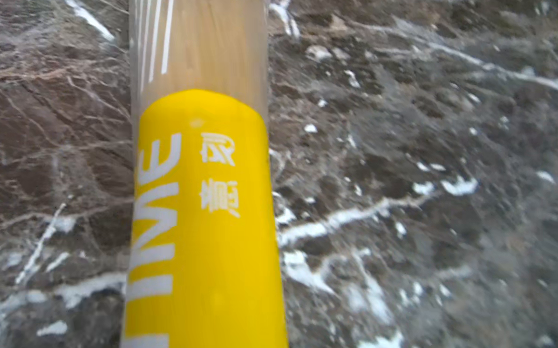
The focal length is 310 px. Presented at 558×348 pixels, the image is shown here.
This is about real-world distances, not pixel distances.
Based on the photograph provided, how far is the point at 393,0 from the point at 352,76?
3.98 inches

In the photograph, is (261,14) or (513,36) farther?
(513,36)

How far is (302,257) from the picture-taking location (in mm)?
135

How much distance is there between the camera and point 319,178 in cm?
15.8

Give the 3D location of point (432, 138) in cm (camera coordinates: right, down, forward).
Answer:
(8.1, -1.9, 19.8)

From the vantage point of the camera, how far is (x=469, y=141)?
207 mm

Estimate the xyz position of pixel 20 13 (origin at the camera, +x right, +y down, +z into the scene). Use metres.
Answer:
(-0.142, -0.084, 0.144)

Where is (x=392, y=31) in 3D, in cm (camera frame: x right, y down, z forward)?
(7.5, -9.4, 24.2)

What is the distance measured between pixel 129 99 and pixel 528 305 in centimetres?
19.6

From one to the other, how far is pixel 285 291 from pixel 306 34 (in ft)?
0.505

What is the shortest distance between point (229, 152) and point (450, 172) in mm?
144

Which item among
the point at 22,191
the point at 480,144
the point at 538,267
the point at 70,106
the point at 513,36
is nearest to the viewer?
the point at 22,191

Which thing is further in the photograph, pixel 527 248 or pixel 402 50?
pixel 402 50

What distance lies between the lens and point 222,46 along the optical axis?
0.115m

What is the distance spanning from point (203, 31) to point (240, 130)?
4.9 centimetres

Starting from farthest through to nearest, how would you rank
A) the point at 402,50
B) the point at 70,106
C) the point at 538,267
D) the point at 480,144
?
1. the point at 402,50
2. the point at 480,144
3. the point at 538,267
4. the point at 70,106

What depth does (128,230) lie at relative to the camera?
113 mm

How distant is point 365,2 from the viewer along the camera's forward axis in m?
0.253

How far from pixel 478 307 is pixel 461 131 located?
0.095 m

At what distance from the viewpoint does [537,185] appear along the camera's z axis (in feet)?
0.672

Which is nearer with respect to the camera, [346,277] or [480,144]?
[346,277]

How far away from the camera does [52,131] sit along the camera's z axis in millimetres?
120

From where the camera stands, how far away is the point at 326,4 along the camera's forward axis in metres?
0.236
